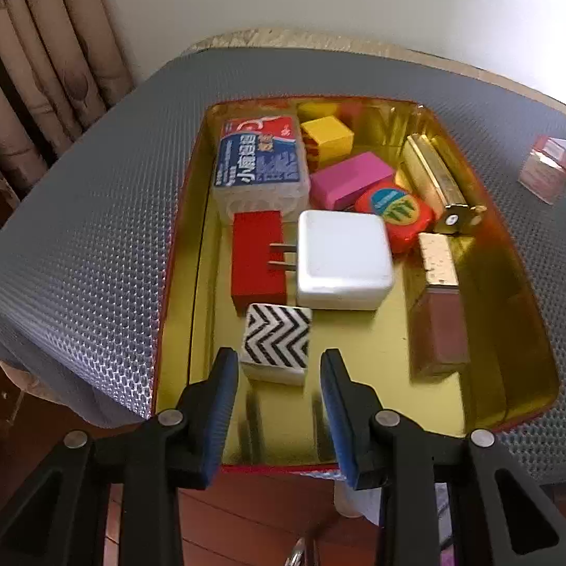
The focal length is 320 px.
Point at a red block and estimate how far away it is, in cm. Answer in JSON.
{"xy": [255, 281], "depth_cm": 17.6}
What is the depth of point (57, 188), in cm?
28.1
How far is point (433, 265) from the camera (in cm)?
16.9
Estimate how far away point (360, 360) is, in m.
0.174
